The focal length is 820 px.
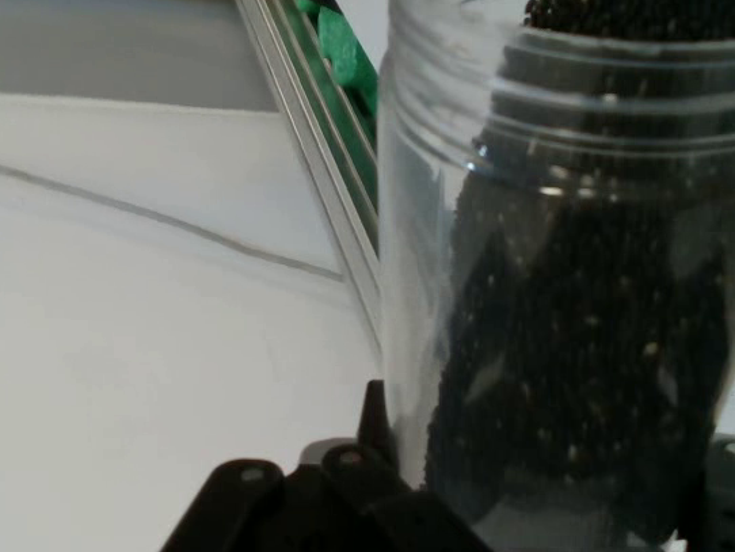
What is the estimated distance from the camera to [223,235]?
0.788 metres

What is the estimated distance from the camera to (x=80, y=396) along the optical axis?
62.2 centimetres

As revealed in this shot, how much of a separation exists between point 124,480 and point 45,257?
228 mm

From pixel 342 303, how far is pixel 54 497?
0.307 meters

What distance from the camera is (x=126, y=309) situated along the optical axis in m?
0.693

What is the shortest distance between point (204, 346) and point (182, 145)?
26.9 cm

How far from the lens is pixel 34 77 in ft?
2.860

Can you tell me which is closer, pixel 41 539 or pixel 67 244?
pixel 41 539

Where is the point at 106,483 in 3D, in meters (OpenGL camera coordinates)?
(-0.184, -0.147, -0.580)

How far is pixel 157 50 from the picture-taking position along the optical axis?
3.203 ft

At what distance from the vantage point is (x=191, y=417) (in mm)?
639

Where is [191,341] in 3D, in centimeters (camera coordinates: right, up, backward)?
(-14.8, -5.5, -69.0)

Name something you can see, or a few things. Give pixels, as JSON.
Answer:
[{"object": "jar", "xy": [583, 262]}]

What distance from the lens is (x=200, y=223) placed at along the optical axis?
2.593 ft

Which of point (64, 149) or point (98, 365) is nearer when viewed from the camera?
point (98, 365)

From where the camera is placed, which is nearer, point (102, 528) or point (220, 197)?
point (102, 528)

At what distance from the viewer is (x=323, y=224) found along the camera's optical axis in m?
0.828

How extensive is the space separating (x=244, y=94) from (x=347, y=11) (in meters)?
0.261
